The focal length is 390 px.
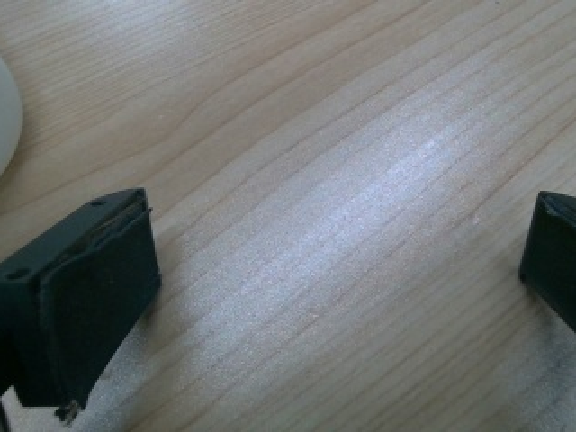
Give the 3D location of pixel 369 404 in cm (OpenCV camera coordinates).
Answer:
(1.9, 4.3, 8.7)

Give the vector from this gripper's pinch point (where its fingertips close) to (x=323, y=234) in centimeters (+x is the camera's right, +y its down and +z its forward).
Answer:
(-0.8, 0.3, -0.8)

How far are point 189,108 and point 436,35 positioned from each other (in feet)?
0.281

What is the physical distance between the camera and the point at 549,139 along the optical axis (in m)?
0.112

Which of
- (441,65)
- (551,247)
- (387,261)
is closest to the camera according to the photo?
(551,247)

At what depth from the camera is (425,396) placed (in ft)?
0.285

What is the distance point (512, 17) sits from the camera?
13.2 cm

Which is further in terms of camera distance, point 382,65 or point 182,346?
point 382,65

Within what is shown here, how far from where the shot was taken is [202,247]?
0.336 feet

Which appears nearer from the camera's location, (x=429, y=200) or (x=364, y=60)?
(x=429, y=200)

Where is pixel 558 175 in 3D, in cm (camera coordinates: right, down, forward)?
(7.9, -1.2, 10.8)

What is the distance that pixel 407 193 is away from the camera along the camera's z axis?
10.7 cm

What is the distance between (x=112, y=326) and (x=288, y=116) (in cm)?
7.5

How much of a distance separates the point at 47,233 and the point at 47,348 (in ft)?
0.066

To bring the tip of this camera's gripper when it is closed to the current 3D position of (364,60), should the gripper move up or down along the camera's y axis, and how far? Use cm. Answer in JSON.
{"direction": "up", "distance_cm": 5.3}

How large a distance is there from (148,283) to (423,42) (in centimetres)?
11.3

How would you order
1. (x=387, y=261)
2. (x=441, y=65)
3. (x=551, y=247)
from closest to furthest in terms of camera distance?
1. (x=551, y=247)
2. (x=387, y=261)
3. (x=441, y=65)

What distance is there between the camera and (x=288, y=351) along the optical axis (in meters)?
0.092

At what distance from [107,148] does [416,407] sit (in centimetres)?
10.6

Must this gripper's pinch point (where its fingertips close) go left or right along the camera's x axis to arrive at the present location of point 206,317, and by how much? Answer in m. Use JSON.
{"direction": "left", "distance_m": 0.037}

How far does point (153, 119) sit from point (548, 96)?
0.123m

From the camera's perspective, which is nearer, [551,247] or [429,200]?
[551,247]

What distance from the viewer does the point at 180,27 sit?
0.133 meters

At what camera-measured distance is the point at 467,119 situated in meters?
0.116

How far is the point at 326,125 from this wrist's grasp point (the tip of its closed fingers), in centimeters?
3.0

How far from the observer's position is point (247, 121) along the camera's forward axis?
0.117 meters

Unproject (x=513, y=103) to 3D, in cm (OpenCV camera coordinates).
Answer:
(7.1, -3.5, 11.8)
